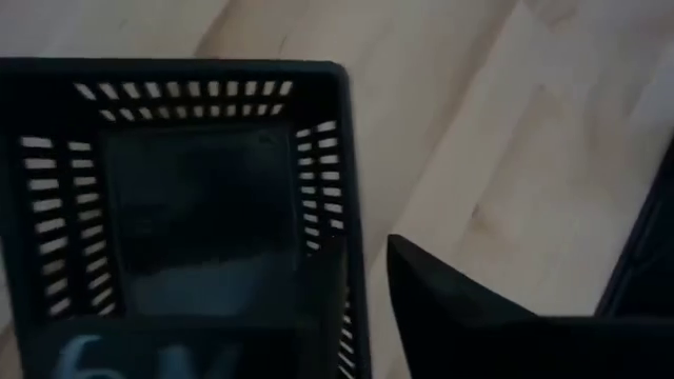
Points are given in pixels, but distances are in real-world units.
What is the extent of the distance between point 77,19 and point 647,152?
1.290 ft

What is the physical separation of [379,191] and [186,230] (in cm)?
10.4

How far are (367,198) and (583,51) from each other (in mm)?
202

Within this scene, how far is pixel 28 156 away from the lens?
0.343 feet

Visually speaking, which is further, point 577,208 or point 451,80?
point 577,208

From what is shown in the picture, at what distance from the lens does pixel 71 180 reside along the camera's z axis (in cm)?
12.9

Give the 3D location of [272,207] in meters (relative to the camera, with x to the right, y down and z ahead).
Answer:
(-0.034, 0.008, 0.175)

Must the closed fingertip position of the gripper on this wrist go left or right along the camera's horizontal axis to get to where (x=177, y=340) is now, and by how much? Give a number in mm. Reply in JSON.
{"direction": "left", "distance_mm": 26}

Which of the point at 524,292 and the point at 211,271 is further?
the point at 524,292

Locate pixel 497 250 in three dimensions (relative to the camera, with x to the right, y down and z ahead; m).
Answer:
(0.108, 0.039, 0.232)

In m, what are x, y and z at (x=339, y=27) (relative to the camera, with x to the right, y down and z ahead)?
(0.000, -0.088, 0.182)

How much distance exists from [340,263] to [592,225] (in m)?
0.268

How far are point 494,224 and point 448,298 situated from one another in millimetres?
184

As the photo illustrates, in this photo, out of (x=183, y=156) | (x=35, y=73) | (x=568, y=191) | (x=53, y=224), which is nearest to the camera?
(x=35, y=73)

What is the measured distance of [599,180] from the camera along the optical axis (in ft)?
0.863

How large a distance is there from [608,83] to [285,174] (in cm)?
25.8

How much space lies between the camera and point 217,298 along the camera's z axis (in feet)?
0.557

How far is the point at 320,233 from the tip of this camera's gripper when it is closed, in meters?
0.054

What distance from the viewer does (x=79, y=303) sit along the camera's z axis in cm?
12.4

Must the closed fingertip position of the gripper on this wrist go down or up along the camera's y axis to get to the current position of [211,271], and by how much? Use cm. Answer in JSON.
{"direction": "down", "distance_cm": 2.0}

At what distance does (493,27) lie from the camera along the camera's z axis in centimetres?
21.7

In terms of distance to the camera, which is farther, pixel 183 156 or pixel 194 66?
pixel 183 156

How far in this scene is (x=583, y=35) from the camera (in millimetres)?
246

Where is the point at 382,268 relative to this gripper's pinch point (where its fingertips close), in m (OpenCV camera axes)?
(0.016, 0.026, 0.092)

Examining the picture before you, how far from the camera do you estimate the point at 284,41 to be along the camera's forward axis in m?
0.173

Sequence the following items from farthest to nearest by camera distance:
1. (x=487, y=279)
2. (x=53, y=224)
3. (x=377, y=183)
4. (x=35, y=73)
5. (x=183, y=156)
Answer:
(x=487, y=279), (x=377, y=183), (x=183, y=156), (x=53, y=224), (x=35, y=73)

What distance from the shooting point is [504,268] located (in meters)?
0.236
